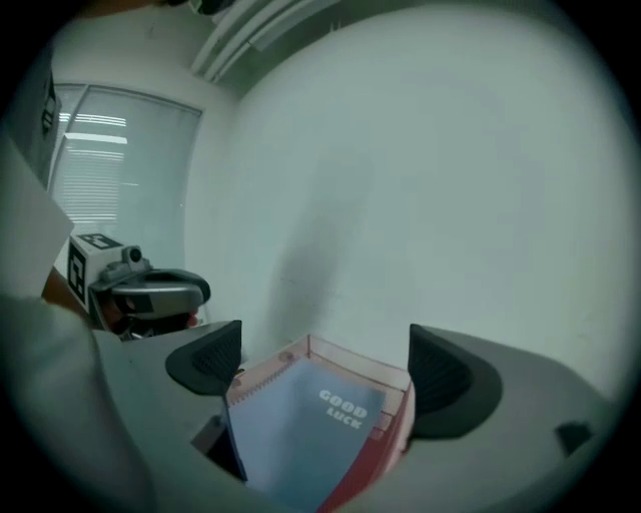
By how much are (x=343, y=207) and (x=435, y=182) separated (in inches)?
9.98

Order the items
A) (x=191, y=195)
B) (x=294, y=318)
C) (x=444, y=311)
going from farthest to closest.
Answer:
(x=191, y=195), (x=294, y=318), (x=444, y=311)

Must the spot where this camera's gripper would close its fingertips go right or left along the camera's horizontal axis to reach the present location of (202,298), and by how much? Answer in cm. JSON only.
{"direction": "left", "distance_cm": 11.3}

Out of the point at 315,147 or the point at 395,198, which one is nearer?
the point at 395,198

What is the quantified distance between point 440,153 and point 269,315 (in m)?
0.82

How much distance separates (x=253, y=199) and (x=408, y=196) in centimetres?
66.3

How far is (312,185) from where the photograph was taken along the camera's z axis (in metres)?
0.49

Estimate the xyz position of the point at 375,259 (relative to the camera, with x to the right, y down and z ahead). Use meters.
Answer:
(0.145, 0.014, 0.394)

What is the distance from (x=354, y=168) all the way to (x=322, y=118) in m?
0.27

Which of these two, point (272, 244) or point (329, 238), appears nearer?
point (329, 238)

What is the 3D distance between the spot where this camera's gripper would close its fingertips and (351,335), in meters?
0.40

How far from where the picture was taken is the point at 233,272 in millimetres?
797

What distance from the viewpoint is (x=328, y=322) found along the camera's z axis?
0.47 meters

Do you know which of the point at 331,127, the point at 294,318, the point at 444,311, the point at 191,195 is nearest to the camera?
the point at 444,311

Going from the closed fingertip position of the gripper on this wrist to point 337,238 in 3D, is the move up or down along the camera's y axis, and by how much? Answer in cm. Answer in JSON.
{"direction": "up", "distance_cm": 9.8}

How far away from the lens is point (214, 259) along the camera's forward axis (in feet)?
3.11

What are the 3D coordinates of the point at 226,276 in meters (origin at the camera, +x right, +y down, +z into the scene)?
(-0.574, 0.136, 0.831)

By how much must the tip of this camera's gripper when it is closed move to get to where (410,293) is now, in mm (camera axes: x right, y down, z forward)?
(233, 47, 239)

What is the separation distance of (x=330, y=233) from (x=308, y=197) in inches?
5.98

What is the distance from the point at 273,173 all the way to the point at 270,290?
0.51m

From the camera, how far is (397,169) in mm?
337

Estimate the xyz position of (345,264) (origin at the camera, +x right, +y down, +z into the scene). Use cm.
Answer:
(7.1, 3.1, 44.5)

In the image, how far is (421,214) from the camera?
32.0 cm

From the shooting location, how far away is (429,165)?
29.3cm

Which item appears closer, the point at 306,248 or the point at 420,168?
the point at 420,168

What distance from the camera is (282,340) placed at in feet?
1.98

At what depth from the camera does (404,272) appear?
354mm
